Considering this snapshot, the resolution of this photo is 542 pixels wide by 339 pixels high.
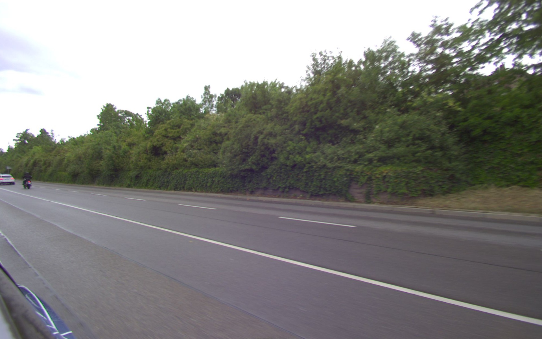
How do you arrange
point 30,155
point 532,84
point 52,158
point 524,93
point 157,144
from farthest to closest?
point 30,155, point 52,158, point 157,144, point 532,84, point 524,93

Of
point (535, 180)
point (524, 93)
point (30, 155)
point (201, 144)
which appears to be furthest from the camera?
point (30, 155)

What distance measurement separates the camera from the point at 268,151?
1482 centimetres

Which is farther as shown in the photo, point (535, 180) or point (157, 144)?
point (157, 144)

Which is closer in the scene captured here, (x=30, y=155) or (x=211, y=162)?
(x=211, y=162)

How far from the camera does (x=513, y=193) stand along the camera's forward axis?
9.30 meters

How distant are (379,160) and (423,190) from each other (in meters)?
1.87

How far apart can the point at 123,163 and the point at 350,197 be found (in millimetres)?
23282

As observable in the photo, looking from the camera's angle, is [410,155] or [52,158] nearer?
[410,155]

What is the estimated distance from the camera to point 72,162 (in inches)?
1401

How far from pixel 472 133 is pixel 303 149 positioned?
22.3ft

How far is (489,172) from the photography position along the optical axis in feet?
34.0

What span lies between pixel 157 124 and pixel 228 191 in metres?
15.5

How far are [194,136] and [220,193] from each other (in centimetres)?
640

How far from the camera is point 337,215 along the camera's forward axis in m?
9.07

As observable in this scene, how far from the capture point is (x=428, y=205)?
9.67m

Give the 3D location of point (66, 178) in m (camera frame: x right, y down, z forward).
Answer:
(-27.76, 1.40, 39.09)

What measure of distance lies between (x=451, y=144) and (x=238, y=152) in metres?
9.80

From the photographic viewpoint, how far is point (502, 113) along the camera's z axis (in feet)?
33.7

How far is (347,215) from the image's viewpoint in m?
9.20

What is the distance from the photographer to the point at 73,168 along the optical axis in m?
36.1

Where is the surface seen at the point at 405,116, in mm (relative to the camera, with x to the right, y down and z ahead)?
(6281, -2304, 12751)

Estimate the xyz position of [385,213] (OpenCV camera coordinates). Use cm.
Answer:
(398, 147, 949)
